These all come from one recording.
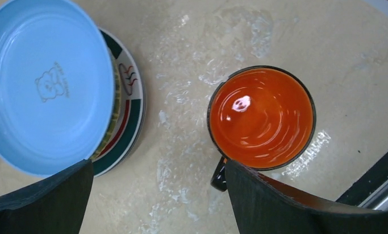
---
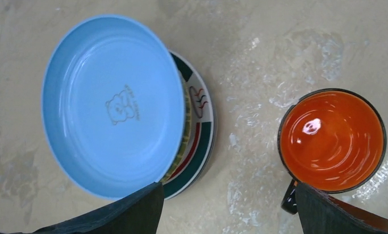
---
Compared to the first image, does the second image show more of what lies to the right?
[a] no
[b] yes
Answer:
a
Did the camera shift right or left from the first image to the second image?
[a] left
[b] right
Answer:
a
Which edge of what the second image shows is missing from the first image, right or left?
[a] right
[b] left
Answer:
b
